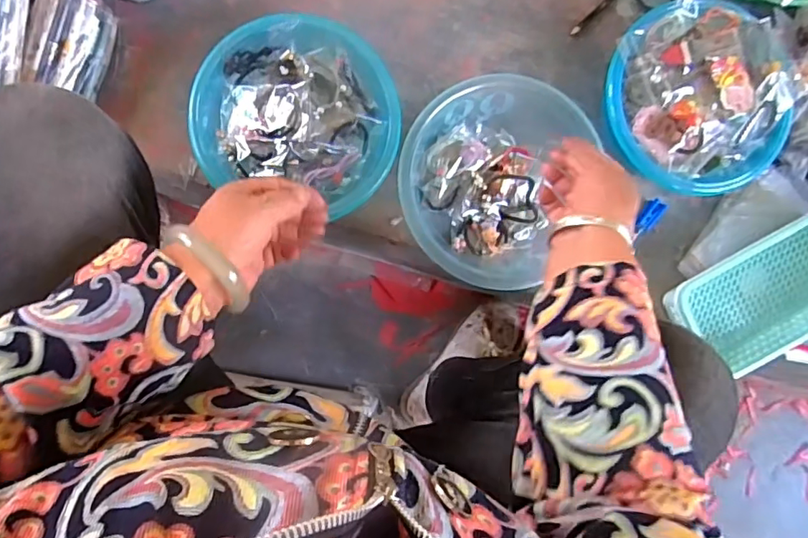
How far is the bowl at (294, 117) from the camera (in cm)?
61.6
